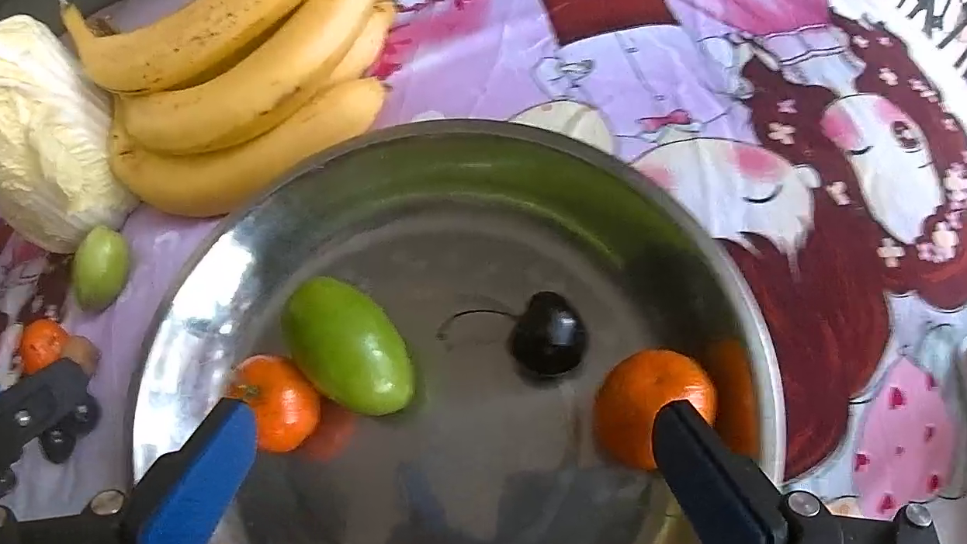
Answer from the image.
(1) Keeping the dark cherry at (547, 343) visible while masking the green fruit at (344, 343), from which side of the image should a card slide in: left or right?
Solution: left
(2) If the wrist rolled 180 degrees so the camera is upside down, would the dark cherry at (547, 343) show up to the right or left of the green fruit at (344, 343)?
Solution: left
